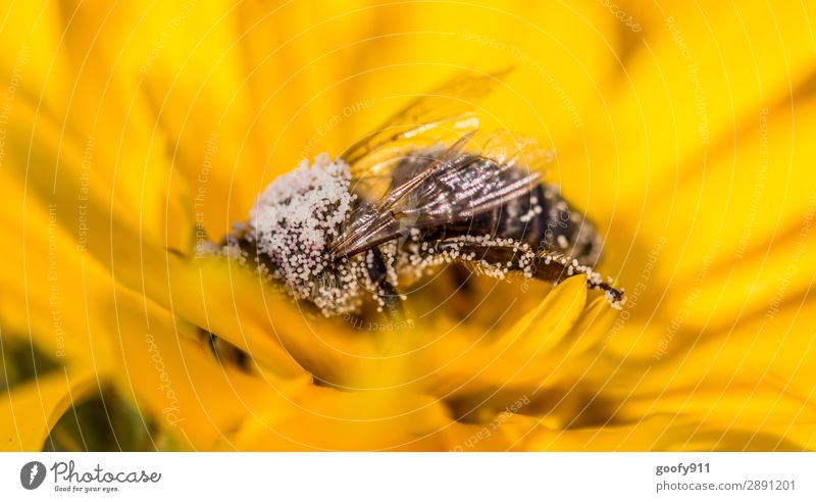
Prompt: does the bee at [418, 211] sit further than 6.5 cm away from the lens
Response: No.

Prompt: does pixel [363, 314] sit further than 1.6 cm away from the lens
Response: Yes.

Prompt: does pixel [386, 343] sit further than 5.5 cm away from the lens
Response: No.

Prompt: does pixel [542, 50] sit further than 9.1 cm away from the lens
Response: No.

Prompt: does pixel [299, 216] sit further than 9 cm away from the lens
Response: No.

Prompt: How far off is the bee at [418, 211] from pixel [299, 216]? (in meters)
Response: About 0.004 m apart.

